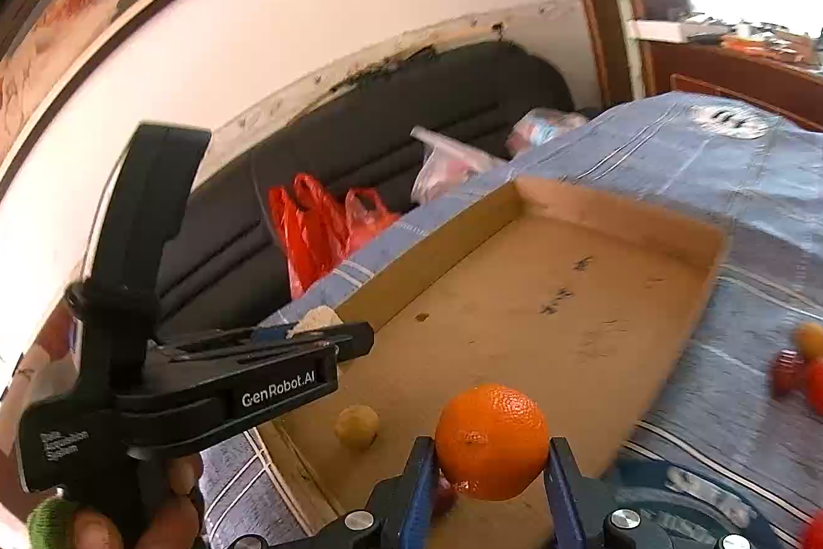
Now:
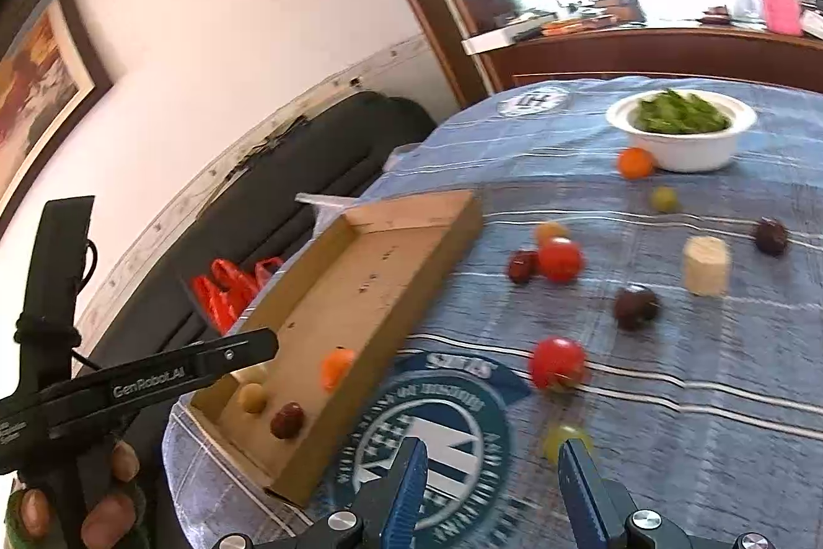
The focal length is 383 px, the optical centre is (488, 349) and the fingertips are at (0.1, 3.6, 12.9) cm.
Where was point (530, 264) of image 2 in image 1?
[797, 376]
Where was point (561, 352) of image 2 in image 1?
out of view
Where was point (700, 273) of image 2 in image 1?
out of view
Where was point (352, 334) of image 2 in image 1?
[541, 375]
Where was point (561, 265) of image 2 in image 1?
out of view
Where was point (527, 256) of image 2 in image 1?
[796, 364]
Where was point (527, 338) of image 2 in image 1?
[789, 483]
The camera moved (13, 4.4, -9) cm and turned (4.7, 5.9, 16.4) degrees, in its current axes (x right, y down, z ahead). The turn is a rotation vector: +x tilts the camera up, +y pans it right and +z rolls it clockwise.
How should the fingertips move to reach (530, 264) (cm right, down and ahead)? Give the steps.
Match in image 1: (797, 376)
Lens distortion: too large to triangulate
Estimated depth ≈ 27.5 cm
Right of the camera = (x - centre x) * depth / focal length = (530 - 488) * 27.5 / 383 = 3.0 cm
Down from the camera = (y - centre y) * depth / focal length = (264 - 349) * 27.5 / 383 = -6.1 cm
Offset = (right, down, depth) - fingertips = (3.0, -6.1, 27.5) - (0.1, 3.6, 12.9) = (2.9, -9.7, 14.6) cm
Between the fingers? no
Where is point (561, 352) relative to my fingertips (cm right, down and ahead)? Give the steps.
Match in image 1: out of view, so can't triangulate
Estimated depth ≈ 19.6 cm
Right of the camera = (x - centre x) * depth / focal length = (561 - 488) * 19.6 / 383 = 3.7 cm
Down from the camera = (y - centre y) * depth / focal length = (352 - 349) * 19.6 / 383 = 0.2 cm
Offset = (right, down, depth) - fingertips = (3.7, 0.2, 19.6) - (0.1, 3.6, 12.9) = (3.6, -3.4, 6.7) cm
Between the fingers? no
